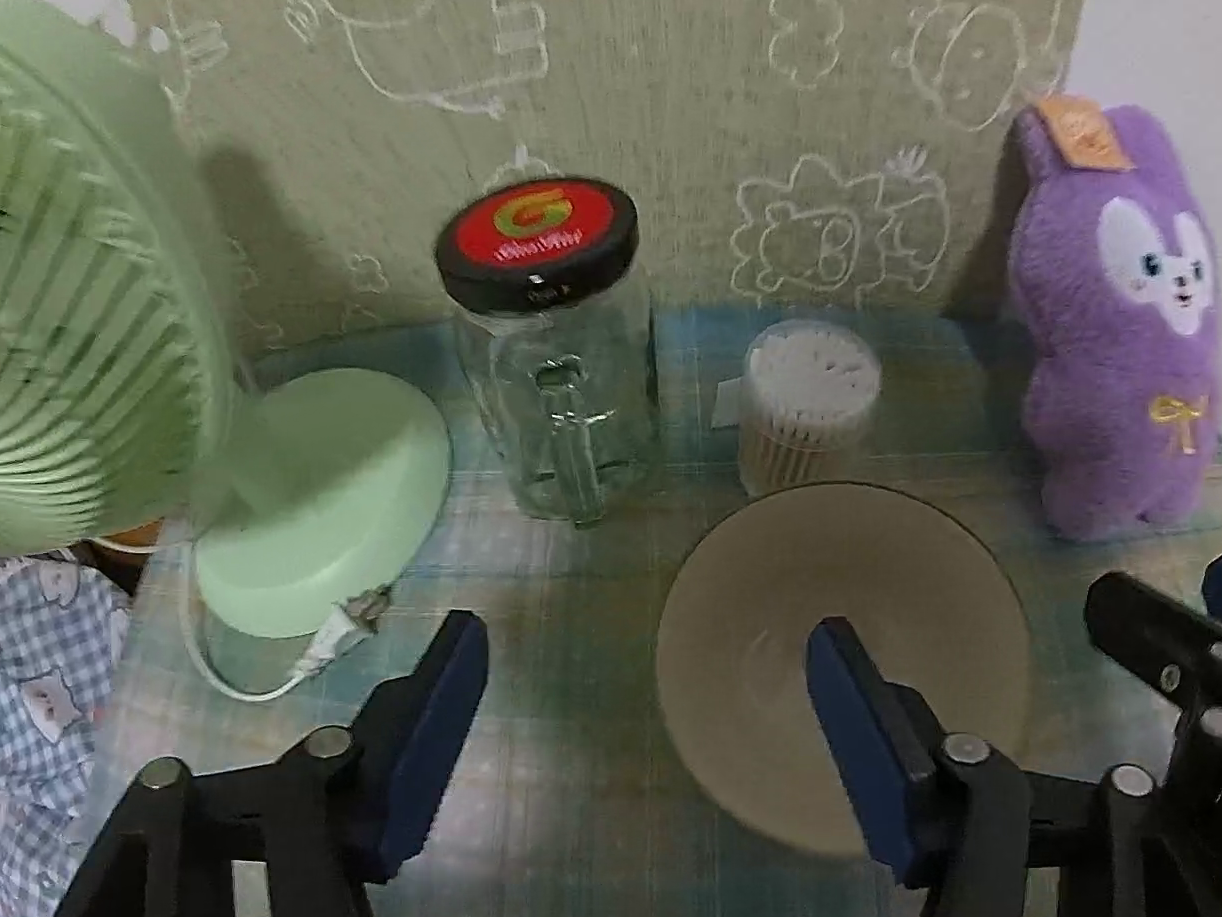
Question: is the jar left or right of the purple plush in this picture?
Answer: left

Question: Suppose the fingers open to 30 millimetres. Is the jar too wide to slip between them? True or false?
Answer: true

